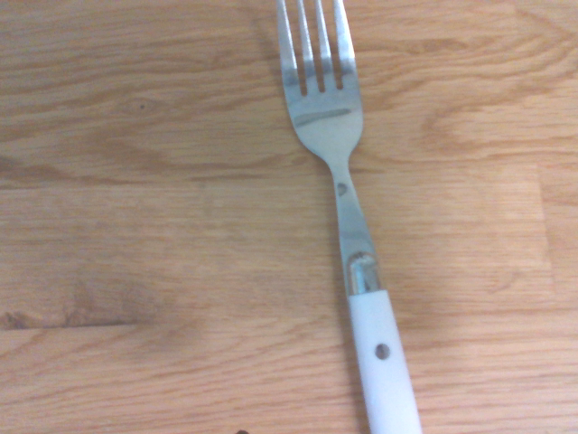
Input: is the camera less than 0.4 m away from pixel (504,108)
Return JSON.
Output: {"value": true}
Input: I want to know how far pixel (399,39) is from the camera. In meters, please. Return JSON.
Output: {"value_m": 0.208}
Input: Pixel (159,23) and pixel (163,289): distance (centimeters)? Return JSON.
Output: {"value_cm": 10.1}
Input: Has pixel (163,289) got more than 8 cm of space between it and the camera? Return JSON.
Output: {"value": true}
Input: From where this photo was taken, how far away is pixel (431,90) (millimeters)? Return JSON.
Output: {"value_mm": 205}
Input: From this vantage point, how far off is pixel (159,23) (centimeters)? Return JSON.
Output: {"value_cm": 21.0}
